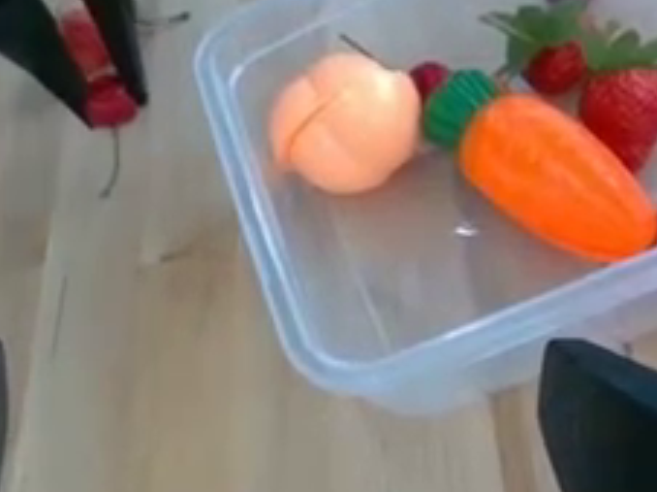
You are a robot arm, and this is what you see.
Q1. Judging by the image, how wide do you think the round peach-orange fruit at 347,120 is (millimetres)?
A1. 55 mm.

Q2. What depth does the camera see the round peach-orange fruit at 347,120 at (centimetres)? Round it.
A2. 34 cm.

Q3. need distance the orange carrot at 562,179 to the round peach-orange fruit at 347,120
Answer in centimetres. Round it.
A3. 8 cm.

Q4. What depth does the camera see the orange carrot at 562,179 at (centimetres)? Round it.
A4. 30 cm.

